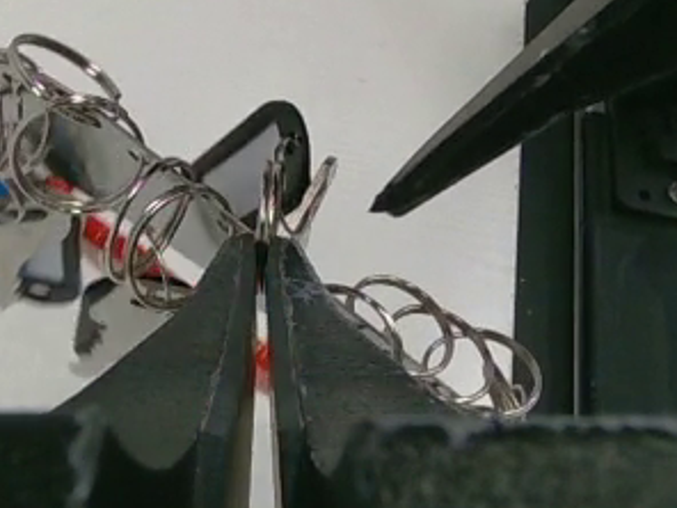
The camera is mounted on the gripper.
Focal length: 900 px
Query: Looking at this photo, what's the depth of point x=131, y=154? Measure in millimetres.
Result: 161 millimetres
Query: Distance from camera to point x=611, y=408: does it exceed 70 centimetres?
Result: Nope
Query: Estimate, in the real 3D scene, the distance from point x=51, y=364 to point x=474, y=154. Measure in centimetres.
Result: 29.4 centimetres
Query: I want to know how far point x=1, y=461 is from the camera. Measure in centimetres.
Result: 3.3 centimetres
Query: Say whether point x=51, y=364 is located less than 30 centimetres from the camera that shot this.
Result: Nope
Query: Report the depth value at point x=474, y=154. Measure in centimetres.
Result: 14.9 centimetres
